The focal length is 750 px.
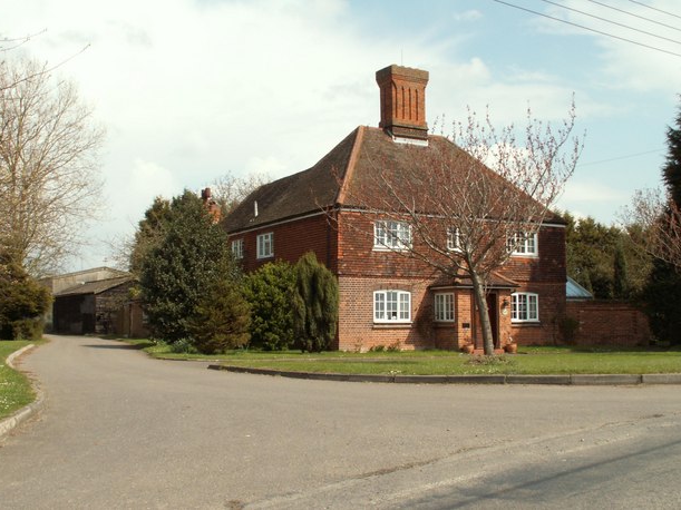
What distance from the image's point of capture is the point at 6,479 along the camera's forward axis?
24.9 ft

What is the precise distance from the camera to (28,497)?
683cm

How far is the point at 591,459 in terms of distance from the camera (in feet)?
26.0

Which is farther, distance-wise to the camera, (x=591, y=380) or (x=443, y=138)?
(x=443, y=138)

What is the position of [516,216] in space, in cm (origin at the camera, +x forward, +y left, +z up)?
(2044, -478, 104)

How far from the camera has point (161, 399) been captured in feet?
46.3

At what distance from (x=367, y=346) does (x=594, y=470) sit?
21.6 m

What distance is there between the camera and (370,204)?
89.6ft

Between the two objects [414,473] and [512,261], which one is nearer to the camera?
[414,473]

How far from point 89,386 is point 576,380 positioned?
10501 mm

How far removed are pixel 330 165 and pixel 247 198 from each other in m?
10.4

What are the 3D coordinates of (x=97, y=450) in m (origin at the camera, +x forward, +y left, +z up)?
(9.04, 2.91, -2.34)

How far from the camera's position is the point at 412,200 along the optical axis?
22.1 metres

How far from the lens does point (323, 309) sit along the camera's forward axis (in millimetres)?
27424

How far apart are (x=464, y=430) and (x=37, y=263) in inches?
1197

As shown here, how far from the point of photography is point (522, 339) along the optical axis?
3192 cm

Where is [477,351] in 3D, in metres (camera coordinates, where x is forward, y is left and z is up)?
(28.53, -5.19, -3.65)

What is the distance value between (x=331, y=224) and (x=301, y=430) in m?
19.3

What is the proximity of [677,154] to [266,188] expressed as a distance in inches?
804

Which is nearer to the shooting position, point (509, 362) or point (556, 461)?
point (556, 461)

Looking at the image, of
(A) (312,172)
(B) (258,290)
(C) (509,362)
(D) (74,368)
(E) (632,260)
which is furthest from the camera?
(E) (632,260)

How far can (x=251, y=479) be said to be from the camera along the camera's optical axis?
7.35 meters

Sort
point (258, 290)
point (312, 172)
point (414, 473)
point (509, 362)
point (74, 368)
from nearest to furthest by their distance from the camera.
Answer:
1. point (414, 473)
2. point (509, 362)
3. point (74, 368)
4. point (258, 290)
5. point (312, 172)
